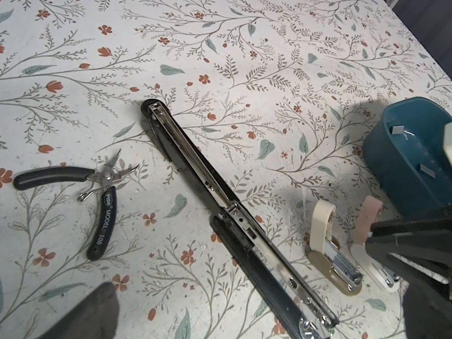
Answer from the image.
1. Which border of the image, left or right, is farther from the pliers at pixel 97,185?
right
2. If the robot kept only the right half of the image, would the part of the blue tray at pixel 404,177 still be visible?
yes
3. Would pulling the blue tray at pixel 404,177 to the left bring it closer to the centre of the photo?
yes
